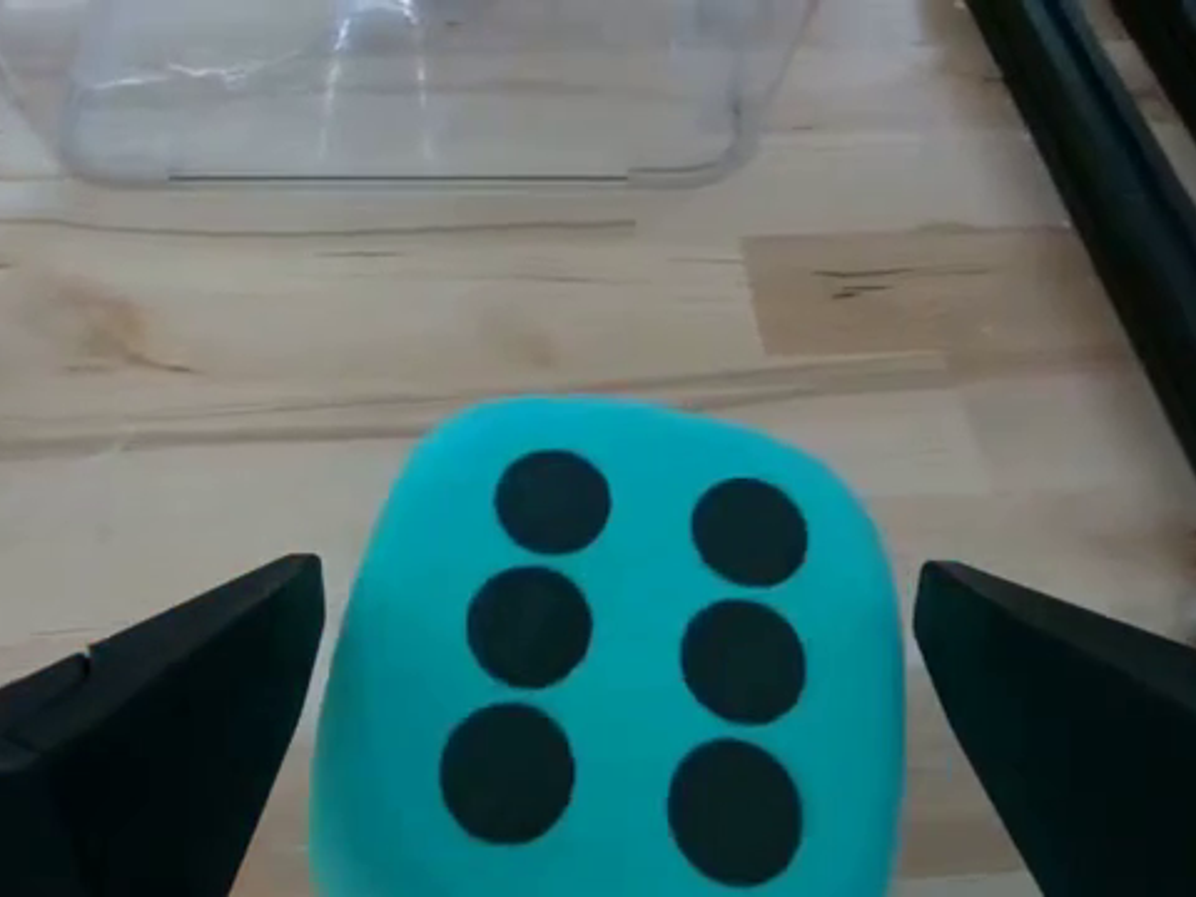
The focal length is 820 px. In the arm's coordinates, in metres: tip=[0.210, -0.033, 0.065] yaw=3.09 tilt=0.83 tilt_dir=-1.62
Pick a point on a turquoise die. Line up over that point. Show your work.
Turquoise die: at (611, 649)
Spot straight below the gripper: (625, 589)
Error right in the picture ~ -0.002 m
Error up in the picture ~ -0.009 m
Picture right, in the arm's axes = (cos(yaw), sin(yaw)) = (cos(3.09), sin(3.09)) = (-0.999, 0.052)
Picture up, in the arm's axes = (-sin(yaw), cos(yaw)) = (-0.052, -0.999)
Move = error right * picture right + error up * picture up = -0.002 * (-0.999, 0.052) + (-0.009) * (-0.052, -0.999) = (0.002, 0.009) m
Goal = tip + move = (0.210, -0.033) + (0.002, 0.009) = (0.212, -0.024) m
Length of the move = sqrt(0.002**2 + 0.009**2) = 0.009 m
Lined up before the move (within 0.02 m)? 0.009 < 0.02, so yes
